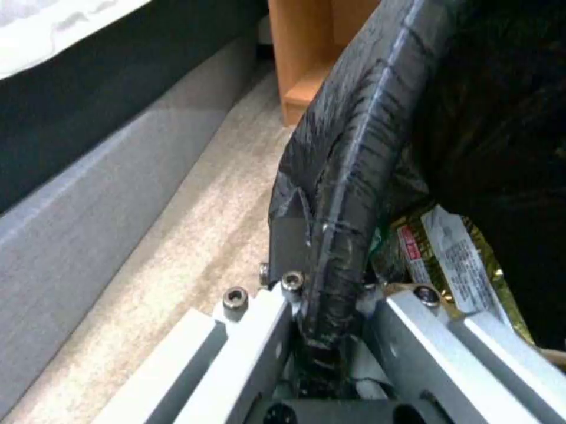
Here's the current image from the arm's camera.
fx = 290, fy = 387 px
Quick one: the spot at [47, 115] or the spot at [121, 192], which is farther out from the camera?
spot at [121, 192]
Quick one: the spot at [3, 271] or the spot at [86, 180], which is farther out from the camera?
spot at [86, 180]
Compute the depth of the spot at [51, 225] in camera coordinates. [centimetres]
44.5
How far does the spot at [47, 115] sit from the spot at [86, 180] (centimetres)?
9.3
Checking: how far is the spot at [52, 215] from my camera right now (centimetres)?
44.4
